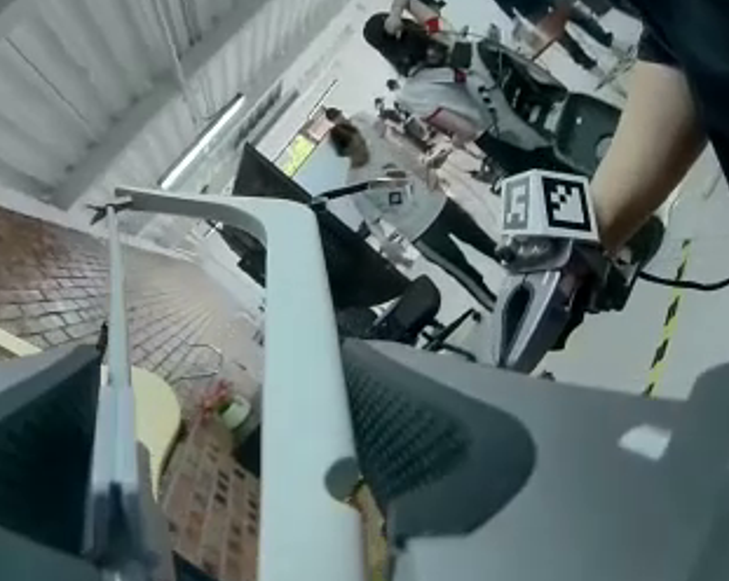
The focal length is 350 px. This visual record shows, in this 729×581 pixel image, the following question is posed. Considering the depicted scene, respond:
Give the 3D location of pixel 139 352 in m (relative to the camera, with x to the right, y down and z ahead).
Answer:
(-0.865, 0.306, 1.278)

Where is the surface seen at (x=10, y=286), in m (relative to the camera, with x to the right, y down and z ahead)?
(-1.017, 0.075, 0.731)

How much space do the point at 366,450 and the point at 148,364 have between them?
1.467 meters

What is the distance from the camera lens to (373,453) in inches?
3.78

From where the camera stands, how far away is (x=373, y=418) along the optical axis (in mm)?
95

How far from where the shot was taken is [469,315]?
102.83 inches

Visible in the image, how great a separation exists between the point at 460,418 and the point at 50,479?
8.5 centimetres

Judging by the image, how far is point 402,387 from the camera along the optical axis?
0.272 ft

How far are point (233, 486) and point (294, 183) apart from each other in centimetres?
96.4

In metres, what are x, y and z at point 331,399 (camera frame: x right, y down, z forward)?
(-0.007, 0.028, 0.095)

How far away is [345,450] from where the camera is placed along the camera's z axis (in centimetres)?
8.7

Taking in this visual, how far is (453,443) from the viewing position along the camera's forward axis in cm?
7.3

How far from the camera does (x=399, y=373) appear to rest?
8.5 centimetres

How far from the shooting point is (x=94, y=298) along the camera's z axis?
127.3 cm

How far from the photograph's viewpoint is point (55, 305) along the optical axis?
0.922m
